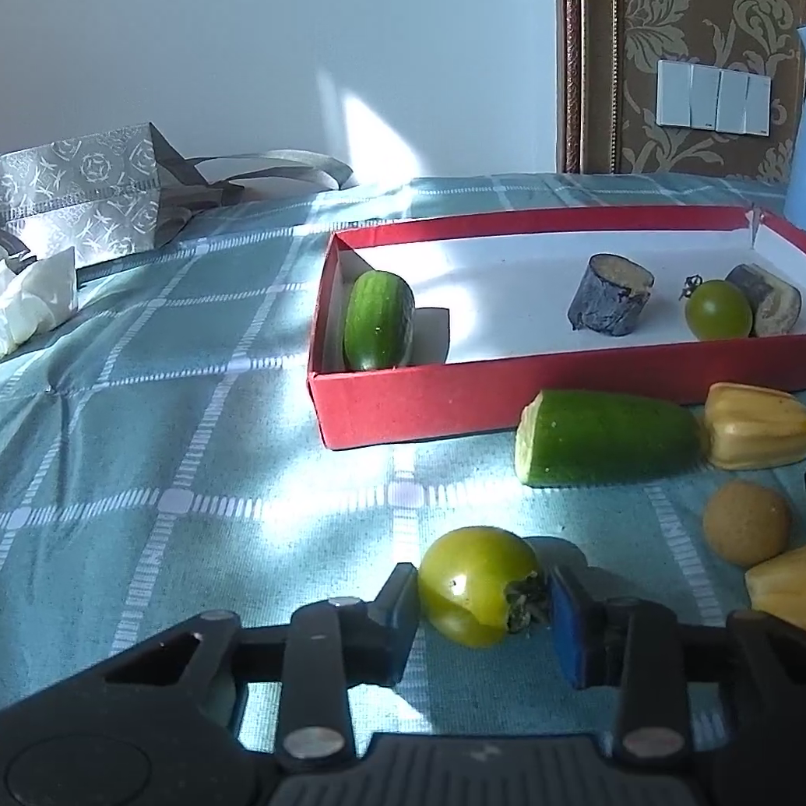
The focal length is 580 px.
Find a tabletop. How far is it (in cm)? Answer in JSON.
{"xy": [114, 440], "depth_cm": 23.1}
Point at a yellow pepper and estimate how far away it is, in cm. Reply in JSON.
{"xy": [761, 426], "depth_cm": 19.9}
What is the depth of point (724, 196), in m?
0.536
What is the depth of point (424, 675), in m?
0.149
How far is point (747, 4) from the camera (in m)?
0.549
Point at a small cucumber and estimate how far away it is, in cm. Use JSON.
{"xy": [379, 319], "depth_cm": 24.6}
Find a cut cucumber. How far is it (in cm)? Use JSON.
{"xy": [609, 438], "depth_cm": 19.0}
